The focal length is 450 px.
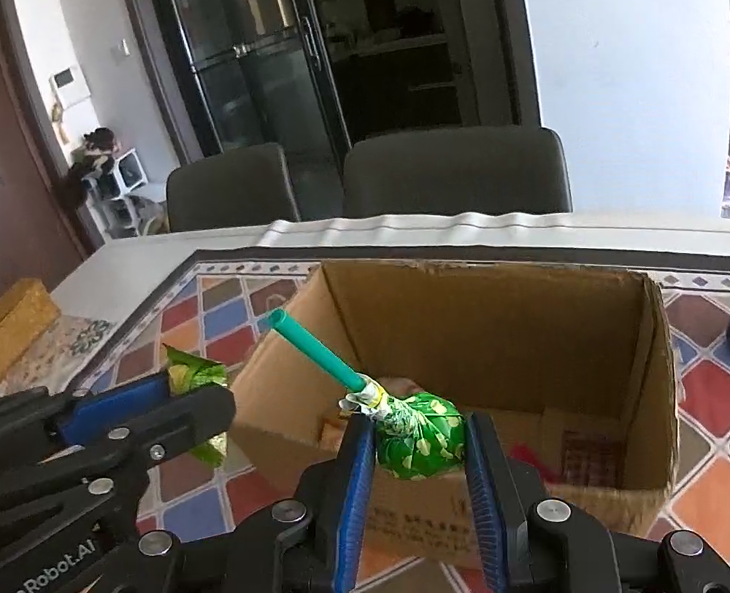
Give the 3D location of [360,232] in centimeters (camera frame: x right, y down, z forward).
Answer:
(-0.8, -9.9, 69.2)

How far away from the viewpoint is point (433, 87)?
309.8 centimetres

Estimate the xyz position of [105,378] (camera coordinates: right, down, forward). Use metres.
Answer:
(-0.378, 0.114, 0.566)

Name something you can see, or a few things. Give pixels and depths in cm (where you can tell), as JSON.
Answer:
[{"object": "green-wrapped lollipop", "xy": [415, 432], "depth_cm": 11.0}, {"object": "open cardboard box", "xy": [655, 357]}]

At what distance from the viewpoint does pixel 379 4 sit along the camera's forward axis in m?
3.03

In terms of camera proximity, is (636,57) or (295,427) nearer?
(295,427)

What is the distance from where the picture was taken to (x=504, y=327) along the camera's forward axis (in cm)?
29.3

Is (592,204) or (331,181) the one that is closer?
(592,204)

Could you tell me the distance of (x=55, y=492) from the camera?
0.282 feet

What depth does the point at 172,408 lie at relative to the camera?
13.2 cm

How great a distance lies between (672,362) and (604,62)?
46.39 inches

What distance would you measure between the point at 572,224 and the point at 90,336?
2.614 ft

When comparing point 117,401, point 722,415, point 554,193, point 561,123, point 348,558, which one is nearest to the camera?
point 348,558

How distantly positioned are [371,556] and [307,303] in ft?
0.62

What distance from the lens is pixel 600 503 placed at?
0.14m

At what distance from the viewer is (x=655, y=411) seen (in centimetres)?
19.0

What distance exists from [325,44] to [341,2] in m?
2.25

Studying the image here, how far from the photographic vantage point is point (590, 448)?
28.7cm
